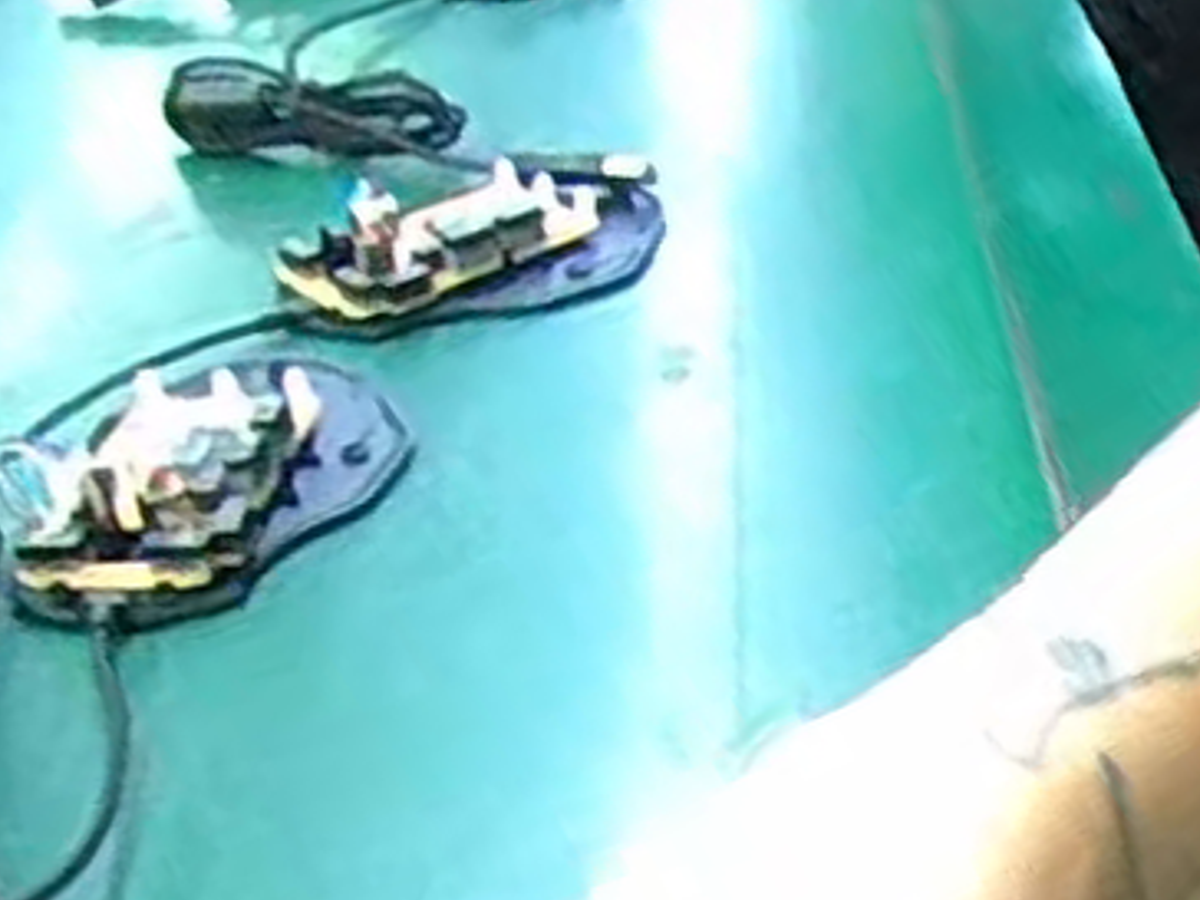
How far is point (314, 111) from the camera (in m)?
0.63
